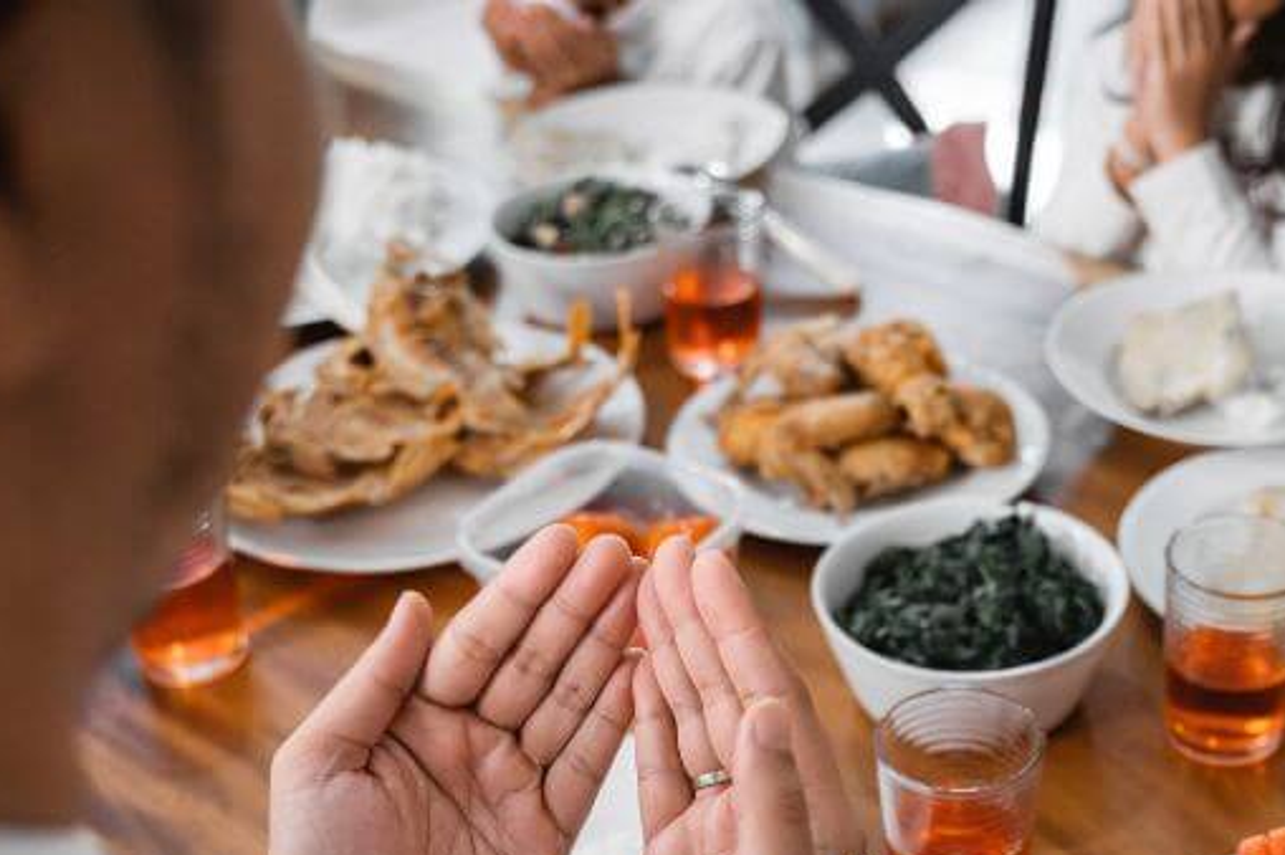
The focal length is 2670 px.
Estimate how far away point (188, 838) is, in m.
1.25
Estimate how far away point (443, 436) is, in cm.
146.1
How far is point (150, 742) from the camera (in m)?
1.31
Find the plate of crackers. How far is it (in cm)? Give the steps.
Location: (413, 426)
Edges: (231, 517), (636, 330)
Span in the image = √((636 - 231)² + (517 - 330)²) = 446 px
Physical span ≈ 24.7 cm
Depth = focal length × physical span / span in the image = 2670 × 24.7 / 446 = 147.9 cm
